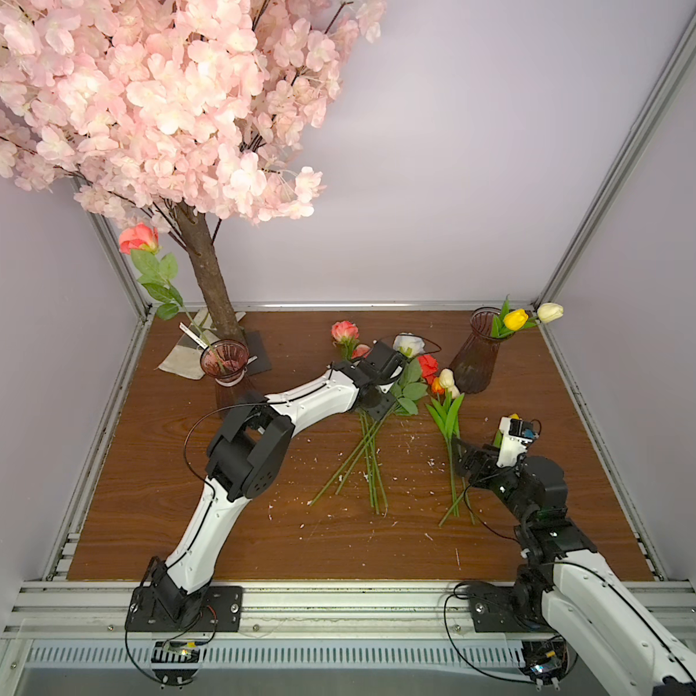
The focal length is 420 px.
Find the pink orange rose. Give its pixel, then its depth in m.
(156, 271), 0.787 m
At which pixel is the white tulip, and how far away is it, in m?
(548, 312), 0.821 m
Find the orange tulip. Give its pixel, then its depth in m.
(437, 385), 1.016 m
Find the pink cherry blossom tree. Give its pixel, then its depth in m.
(189, 146), 0.525 m
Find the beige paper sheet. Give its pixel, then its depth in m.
(181, 358), 1.120 m
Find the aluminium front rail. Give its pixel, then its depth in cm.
(408, 610), 76.0 cm
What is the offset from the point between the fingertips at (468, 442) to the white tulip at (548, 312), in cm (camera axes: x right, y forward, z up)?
14.4, -3.7, 26.2
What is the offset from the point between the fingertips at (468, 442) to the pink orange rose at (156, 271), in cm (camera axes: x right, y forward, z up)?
-60.9, -7.1, 33.6
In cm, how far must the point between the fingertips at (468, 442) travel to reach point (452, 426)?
9.7
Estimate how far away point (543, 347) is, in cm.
115.6
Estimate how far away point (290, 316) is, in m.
1.220
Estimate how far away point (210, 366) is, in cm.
87.0
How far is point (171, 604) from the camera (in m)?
0.646
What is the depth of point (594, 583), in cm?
54.3
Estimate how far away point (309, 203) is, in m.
0.463
